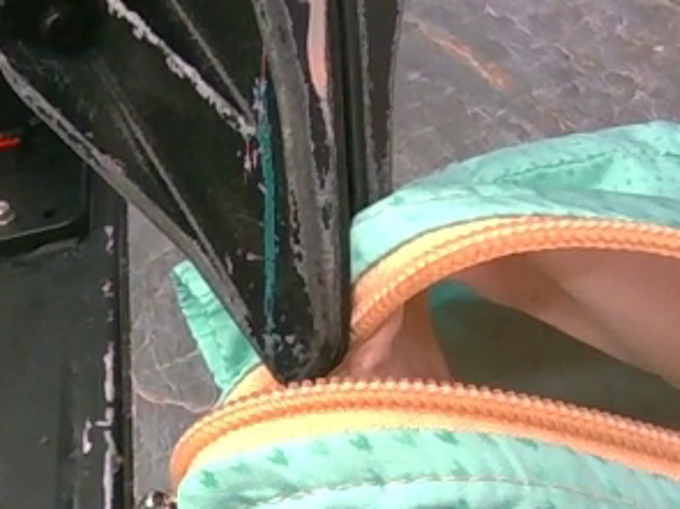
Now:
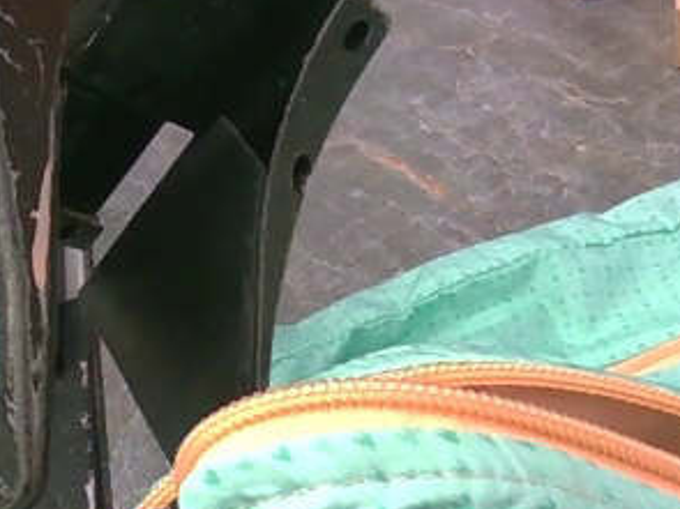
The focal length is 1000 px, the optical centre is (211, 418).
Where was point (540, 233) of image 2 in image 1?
[616, 135]
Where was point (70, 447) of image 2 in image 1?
[90, 316]
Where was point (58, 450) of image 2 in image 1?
[79, 317]
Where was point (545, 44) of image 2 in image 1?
out of view
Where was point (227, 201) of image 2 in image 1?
moved
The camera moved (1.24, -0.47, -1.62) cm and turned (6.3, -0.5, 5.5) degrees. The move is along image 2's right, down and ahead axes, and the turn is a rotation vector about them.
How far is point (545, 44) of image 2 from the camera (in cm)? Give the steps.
Match in image 1: out of view, so can't triangulate
Depth by eye: about 51.4 cm
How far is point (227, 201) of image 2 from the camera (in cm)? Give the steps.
Match in image 1: it moved, so can't triangulate
Depth by eye: about 22.8 cm
